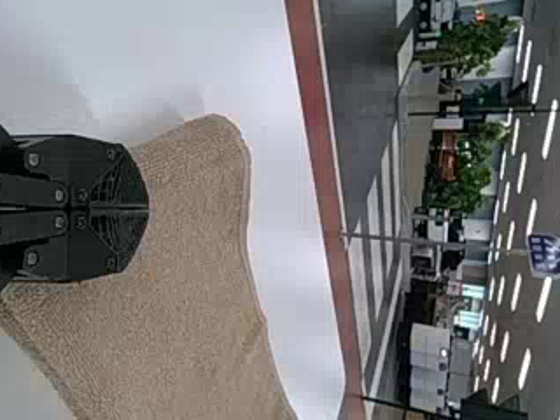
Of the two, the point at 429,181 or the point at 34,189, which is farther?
the point at 429,181

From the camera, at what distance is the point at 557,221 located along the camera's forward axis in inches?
239.88

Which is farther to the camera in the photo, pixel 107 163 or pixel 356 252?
pixel 356 252

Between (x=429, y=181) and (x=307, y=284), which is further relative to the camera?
(x=429, y=181)

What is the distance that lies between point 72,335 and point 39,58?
0.487 feet

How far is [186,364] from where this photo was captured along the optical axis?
0.30 m

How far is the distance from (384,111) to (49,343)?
5177mm

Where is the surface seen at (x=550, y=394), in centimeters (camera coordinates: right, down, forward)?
(396.9, 271.4, 557.4)

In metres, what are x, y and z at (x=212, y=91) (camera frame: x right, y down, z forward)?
(-0.056, -0.099, 0.316)

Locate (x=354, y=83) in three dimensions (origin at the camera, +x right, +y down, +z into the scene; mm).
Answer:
(704, -1205, 3594)

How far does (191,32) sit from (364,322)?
15.641ft

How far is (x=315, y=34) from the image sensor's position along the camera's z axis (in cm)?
254.8

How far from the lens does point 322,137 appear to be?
280.1cm

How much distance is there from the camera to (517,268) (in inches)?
289.48

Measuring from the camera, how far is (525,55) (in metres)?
7.42

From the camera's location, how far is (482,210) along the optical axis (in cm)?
831.4

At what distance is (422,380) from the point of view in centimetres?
700.6

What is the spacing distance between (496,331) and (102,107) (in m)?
9.63

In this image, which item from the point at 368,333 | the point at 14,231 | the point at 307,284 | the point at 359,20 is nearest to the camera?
the point at 14,231

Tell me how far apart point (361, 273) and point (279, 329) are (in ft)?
12.98

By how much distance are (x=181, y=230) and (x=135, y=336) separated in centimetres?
7.9

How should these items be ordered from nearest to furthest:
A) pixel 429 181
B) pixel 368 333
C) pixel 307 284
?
1. pixel 307 284
2. pixel 368 333
3. pixel 429 181

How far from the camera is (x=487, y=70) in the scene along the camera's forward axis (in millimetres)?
7682
